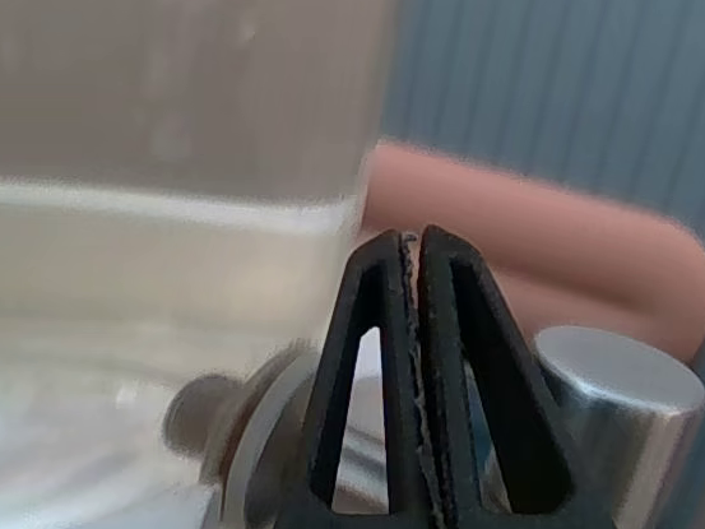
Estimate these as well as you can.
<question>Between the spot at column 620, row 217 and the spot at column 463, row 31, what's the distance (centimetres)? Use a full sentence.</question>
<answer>The direct distance between the spot at column 620, row 217 and the spot at column 463, row 31 works out to 27.6 centimetres.</answer>
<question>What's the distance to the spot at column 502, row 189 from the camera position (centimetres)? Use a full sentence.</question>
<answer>The distance from the camera to the spot at column 502, row 189 is 97.1 centimetres.</answer>
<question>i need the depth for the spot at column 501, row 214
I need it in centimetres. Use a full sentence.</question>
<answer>Seen from the camera, the spot at column 501, row 214 lies at a depth of 96.7 centimetres.</answer>
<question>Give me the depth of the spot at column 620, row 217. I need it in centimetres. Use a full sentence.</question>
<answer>In camera coordinates, the spot at column 620, row 217 has a depth of 95.1 centimetres.</answer>
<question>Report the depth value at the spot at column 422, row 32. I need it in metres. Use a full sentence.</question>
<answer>Seen from the camera, the spot at column 422, row 32 lies at a depth of 0.977 metres.</answer>
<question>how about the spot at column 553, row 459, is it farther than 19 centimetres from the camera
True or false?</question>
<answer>false</answer>
